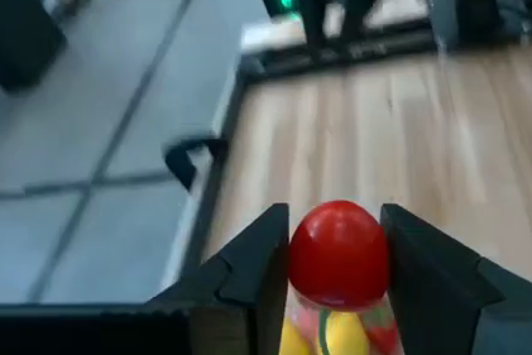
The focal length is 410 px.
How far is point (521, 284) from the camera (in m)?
0.065
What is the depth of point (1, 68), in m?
2.792
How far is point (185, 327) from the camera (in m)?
0.034
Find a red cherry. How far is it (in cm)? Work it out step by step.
Pixel: (340, 249)
Opposite edges: (339, 201), (339, 310)
Size in pixels = 310 - 201 = 109 px
Physical size: about 2.4 cm
Distance = focal length * physical size / size in pixels = 410 * 2.4 / 109 = 9.0 cm
